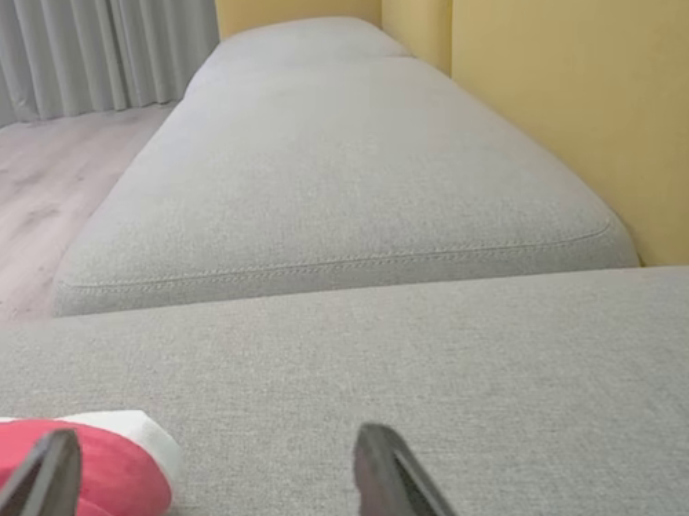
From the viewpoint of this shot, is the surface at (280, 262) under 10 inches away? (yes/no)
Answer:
no
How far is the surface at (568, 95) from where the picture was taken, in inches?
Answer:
35.4
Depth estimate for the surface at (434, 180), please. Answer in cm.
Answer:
71.9
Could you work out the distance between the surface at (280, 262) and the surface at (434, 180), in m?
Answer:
0.189
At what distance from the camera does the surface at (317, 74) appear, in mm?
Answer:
1366
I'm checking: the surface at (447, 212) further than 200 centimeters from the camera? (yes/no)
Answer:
no
